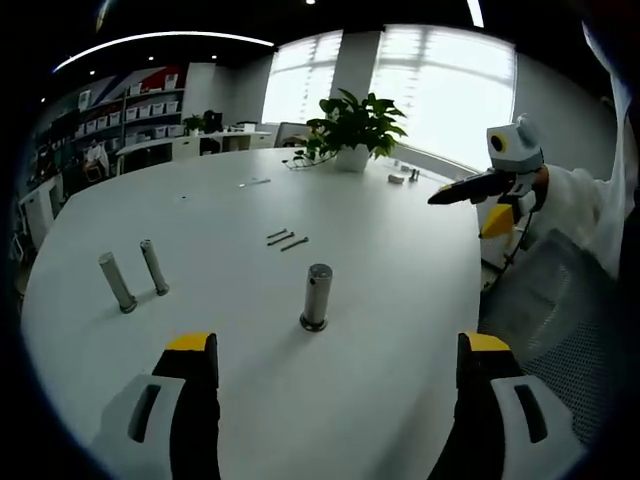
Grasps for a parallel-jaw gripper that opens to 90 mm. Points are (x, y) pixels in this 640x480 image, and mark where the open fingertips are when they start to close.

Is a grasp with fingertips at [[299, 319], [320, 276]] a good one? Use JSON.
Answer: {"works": true}

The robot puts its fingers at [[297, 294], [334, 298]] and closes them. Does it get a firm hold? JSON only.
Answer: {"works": true}

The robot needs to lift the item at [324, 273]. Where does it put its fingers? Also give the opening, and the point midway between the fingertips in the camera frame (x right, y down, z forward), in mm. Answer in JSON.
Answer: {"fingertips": [[290, 299], [339, 295]], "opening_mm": 44, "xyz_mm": [-15, 46, 180]}

